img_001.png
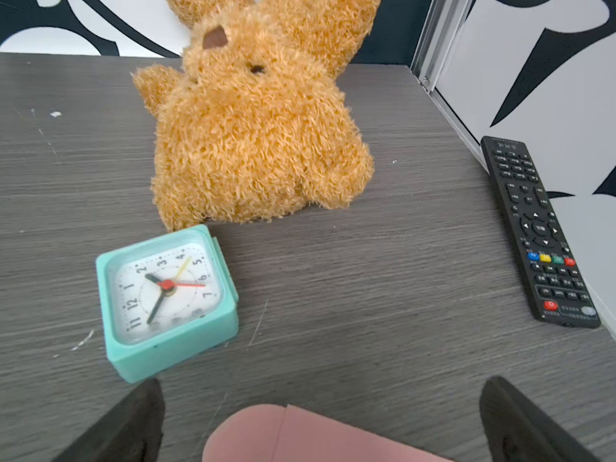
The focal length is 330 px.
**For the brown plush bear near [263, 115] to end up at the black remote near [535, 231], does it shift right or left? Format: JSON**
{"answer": "right"}

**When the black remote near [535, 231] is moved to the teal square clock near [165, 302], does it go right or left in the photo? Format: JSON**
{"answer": "left"}

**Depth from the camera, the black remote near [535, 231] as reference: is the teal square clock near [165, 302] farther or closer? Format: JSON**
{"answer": "closer"}

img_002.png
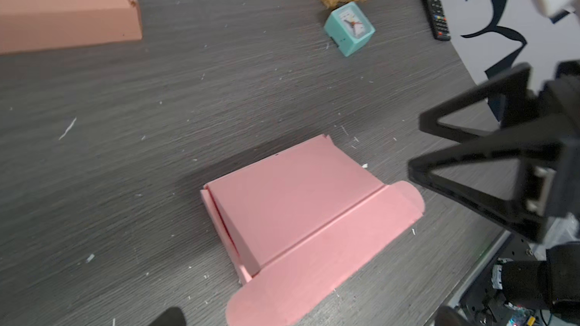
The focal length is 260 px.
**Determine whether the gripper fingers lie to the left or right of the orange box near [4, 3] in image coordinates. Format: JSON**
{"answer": "right"}

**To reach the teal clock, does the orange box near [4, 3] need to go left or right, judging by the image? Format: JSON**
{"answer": "right"}

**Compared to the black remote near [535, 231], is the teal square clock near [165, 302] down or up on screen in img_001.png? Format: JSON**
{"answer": "down"}

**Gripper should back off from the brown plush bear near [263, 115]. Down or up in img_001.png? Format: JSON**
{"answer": "down"}

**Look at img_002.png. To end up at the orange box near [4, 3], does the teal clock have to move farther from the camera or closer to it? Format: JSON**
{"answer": "closer"}

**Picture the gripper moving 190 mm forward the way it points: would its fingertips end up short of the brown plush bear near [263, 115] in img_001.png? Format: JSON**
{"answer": false}

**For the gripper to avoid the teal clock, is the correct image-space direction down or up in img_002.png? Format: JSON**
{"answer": "down"}

